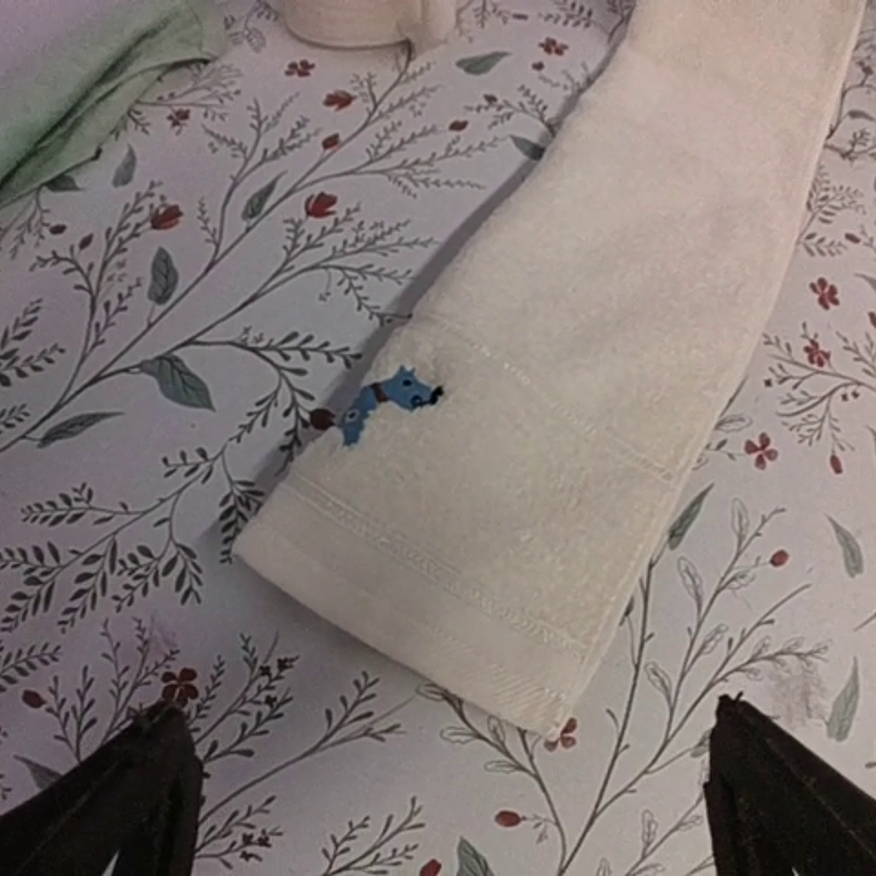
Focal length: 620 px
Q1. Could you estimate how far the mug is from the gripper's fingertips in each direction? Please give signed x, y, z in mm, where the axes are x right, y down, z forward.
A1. (-69, -271, 189)

